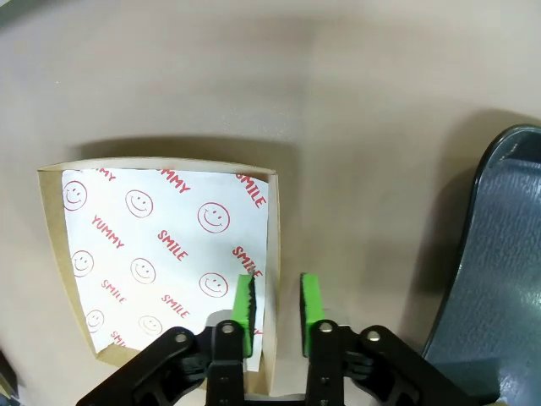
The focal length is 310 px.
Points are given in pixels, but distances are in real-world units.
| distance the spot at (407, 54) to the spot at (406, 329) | 0.16m. |
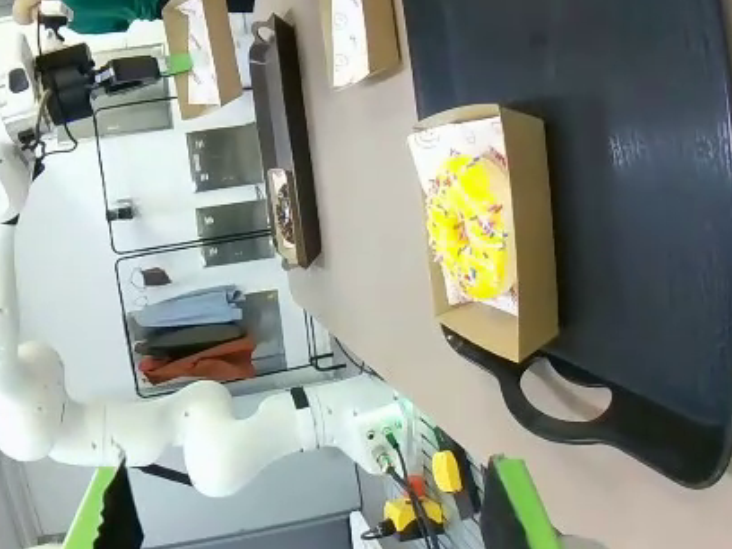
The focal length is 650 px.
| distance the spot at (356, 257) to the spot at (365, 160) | 0.14m. |
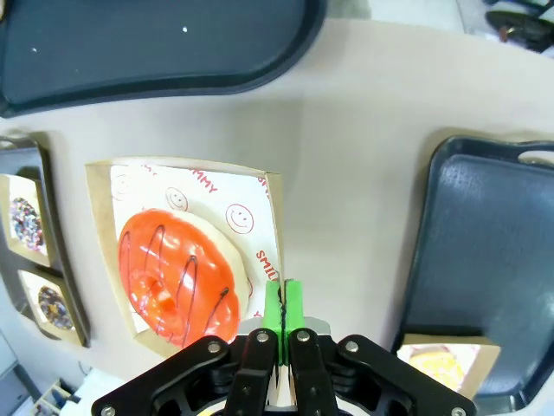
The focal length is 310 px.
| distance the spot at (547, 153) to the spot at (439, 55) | 0.15m. |
